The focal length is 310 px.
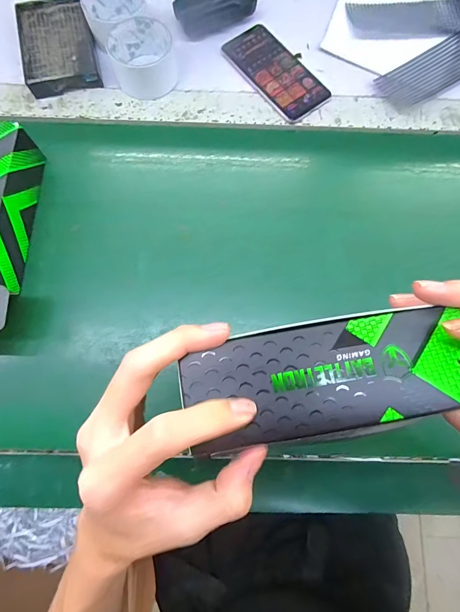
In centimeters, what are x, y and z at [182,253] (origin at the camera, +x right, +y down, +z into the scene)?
(-5.8, -6.4, 37.3)

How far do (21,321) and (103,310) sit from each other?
89 millimetres

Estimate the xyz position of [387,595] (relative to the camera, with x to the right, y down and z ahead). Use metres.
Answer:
(0.192, 0.354, 0.373)

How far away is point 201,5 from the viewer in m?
0.417

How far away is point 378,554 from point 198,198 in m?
0.518

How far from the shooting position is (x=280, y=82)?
407 millimetres

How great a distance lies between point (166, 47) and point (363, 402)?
488 millimetres

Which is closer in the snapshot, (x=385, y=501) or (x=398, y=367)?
(x=398, y=367)

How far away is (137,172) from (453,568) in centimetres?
135.9

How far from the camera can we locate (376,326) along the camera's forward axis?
165 mm

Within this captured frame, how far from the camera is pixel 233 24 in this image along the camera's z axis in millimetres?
420

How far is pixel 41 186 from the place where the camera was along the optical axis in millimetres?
376

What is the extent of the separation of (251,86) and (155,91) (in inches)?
5.04

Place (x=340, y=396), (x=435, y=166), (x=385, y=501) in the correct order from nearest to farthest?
(x=340, y=396) → (x=385, y=501) → (x=435, y=166)

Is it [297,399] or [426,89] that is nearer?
[297,399]

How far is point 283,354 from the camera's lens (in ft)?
0.531

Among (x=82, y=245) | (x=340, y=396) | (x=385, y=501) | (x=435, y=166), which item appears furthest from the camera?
(x=435, y=166)

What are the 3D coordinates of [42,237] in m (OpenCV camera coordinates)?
(-0.223, -0.082, 0.364)

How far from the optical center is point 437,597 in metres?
0.916

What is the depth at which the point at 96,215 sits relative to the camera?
37.3 centimetres

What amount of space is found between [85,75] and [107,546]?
497 millimetres

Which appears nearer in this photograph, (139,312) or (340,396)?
(340,396)

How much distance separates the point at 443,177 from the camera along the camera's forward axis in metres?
0.397
